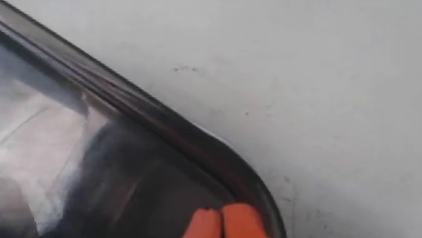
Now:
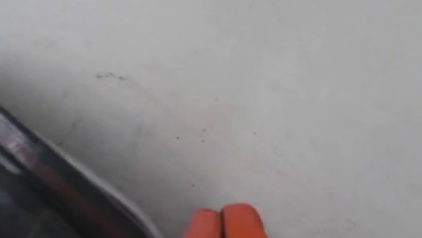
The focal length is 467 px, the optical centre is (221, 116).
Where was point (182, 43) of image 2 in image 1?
[241, 38]
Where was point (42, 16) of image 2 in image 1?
[126, 26]
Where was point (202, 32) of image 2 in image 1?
[257, 28]
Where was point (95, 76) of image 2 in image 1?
[172, 70]
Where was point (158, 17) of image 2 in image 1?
[220, 19]
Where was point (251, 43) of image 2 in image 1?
[298, 34]
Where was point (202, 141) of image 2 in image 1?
[264, 116]
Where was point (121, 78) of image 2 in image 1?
[193, 70]
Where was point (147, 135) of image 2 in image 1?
[218, 114]
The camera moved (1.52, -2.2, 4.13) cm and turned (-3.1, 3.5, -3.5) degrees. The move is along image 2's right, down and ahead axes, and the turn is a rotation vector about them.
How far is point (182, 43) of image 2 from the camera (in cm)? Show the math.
Match in image 1: (241, 38)
Lens distortion: small
Without the rotation = (241, 38) rotated by (3.1, -3.5, 3.5) degrees = (218, 12)
Shift in x = 218 - 182 = 36 px
Pixels from centre = 218 - 221 = -3 px
Depth = (focal length * move right - pixels from centre * move ahead) / shift = (467 * 1.52 - (-3) * 4.13) / 36 = (709.84 - (-12.39)) / 36 = 722.23 / 36 = 20.1 cm
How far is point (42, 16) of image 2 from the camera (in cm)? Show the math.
Match in image 1: (126, 26)
Lens distortion: small
Without the rotation = (126, 26) rotated by (3.1, -3.5, 3.5) degrees = (101, -9)
Shift in x = 101 - 42 = 59 px
Pixels from centre = 101 - 221 = -120 px
Depth = (focal length * move right - pixels from centre * move ahead) / shift = (467 * 1.52 - (-120) * 4.13) / 59 = (709.84 - (-495.6)) / 59 = 1205.44 / 59 = 20.4 cm
